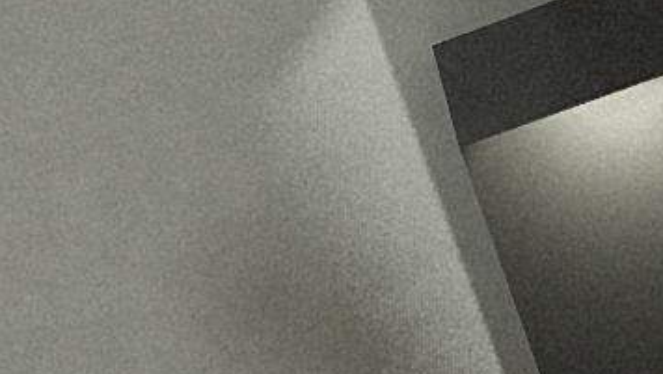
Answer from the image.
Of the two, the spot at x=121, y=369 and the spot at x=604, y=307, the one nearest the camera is the spot at x=604, y=307.
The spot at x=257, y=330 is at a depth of 18 cm.
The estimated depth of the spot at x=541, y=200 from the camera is 13 cm.
